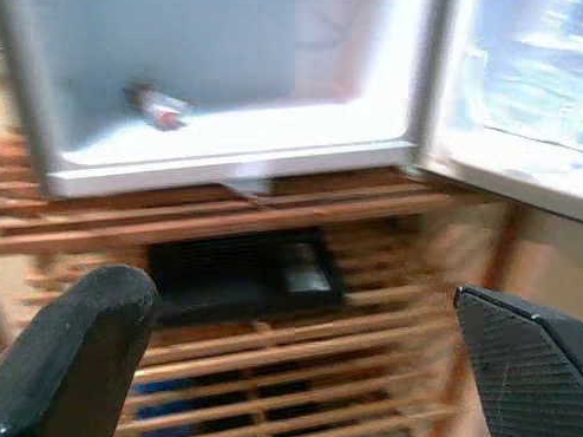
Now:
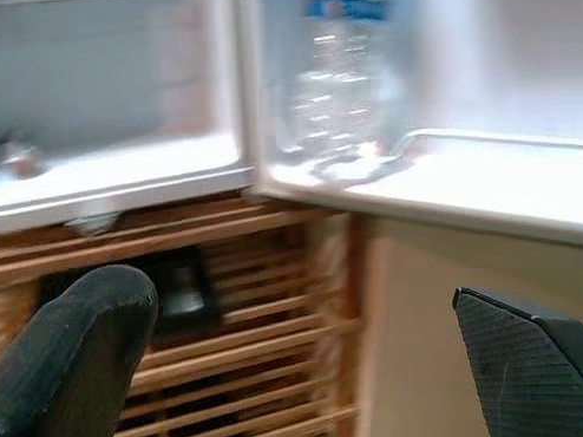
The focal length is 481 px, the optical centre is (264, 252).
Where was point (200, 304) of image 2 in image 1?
[323, 283]
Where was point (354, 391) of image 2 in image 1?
[463, 389]
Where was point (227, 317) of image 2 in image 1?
[347, 300]
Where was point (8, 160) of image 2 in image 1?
[152, 110]
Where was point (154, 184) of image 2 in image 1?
[312, 151]
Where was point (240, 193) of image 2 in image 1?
[400, 169]
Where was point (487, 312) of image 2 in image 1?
on the gripper
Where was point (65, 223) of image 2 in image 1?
[215, 184]
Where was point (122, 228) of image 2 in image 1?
[277, 195]
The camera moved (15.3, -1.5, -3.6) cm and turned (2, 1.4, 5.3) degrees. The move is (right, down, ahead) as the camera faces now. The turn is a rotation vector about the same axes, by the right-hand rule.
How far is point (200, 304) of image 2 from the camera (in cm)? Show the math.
Same point in image 1: (323, 283)
Lens distortion: small
Without the rotation = (323, 283) rotated by (-2, -1.4, -5.3) degrees = (315, 295)
Parallax in x = 315 − 200 = 115 px
Pixels from centre = 315 − 264 = 51 px
Depth = (focal length × move right − pixels from centre × move ahead) / parallax = (481 × 15.3 − 51 × (-3.6)) / 115 = (7359.3 − (-183.6)) / 115 = 7542.9 / 115 = 65.6 cm
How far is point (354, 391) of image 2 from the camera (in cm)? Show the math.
Same point in image 1: (463, 389)
Lens distortion: small
Without the rotation = (463, 389) rotated by (-2, -1.4, -5.3) degrees = (464, 387)
Parallax in x = 464 − 354 = 110 px
Pixels from centre = 464 − 264 = 200 px
Depth = (focal length × move right − pixels from centre × move ahead) / parallax = (481 × 15.3 − 200 × (-3.6)) / 110 = (7359.3 − (-720)) / 110 = 8079.3 / 110 = 73.4 cm
